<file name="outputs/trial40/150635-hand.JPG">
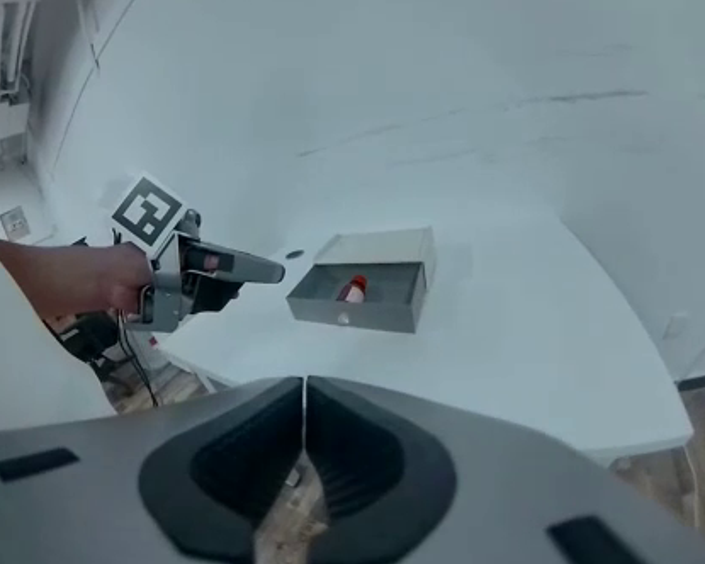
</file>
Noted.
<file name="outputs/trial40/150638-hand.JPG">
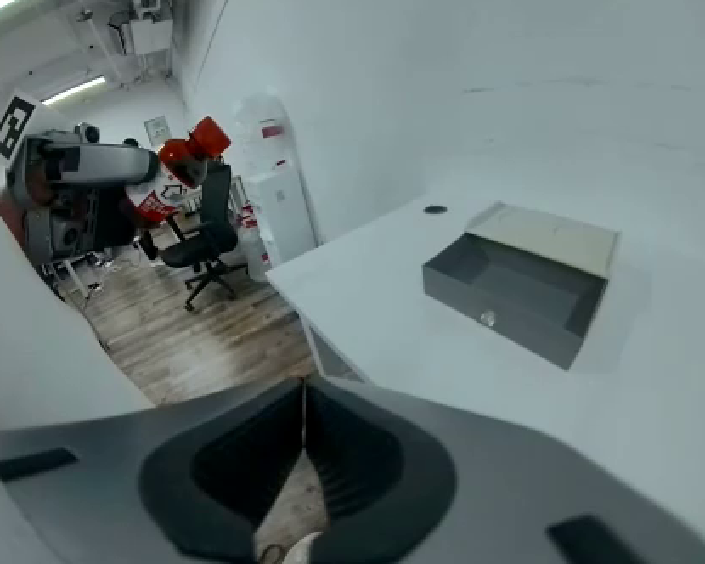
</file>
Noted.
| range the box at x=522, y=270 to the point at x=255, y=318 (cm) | 137 |
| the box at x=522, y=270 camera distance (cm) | 34 |
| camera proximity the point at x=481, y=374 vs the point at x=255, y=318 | point at x=481, y=374 |
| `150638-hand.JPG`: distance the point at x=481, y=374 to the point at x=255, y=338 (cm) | 122 |
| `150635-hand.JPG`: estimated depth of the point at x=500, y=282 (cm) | 45 |
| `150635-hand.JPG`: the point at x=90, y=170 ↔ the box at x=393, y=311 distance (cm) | 213 |
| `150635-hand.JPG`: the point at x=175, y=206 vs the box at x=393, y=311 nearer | point at x=175, y=206 |
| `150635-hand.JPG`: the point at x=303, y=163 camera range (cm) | 71 |
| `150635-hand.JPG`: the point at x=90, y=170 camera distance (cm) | 111 |
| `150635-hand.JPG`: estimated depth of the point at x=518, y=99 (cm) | 48 |
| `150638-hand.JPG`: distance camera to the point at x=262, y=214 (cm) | 128 |
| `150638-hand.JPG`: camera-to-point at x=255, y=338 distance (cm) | 129 |
